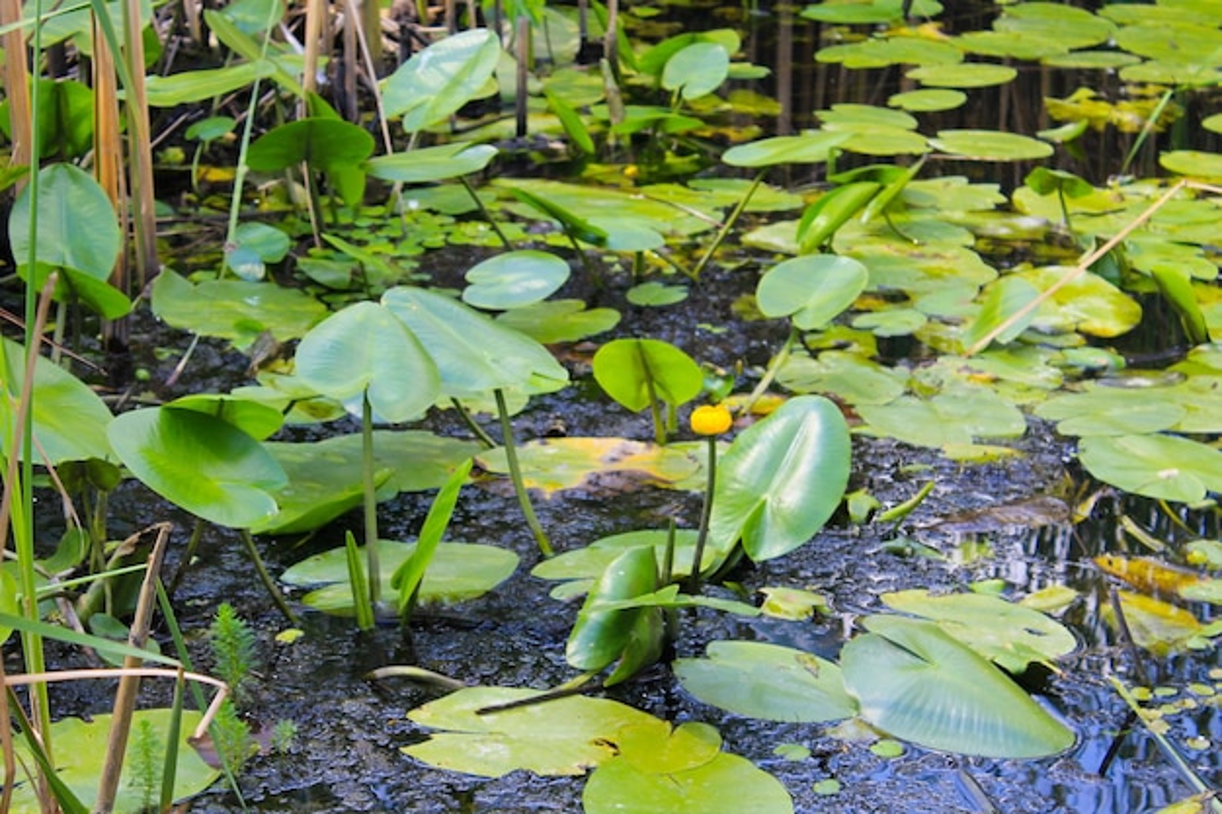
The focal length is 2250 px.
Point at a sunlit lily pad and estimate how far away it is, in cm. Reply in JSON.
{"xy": [524, 732], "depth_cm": 208.3}
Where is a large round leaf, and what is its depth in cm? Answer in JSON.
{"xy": [943, 693], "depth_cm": 205.2}
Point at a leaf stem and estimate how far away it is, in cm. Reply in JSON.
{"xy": [518, 475], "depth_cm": 242.0}
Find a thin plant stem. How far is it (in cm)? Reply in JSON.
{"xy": [369, 502], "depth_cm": 225.6}
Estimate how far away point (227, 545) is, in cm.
243.4
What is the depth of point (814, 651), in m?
2.251
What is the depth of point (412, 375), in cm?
220.2
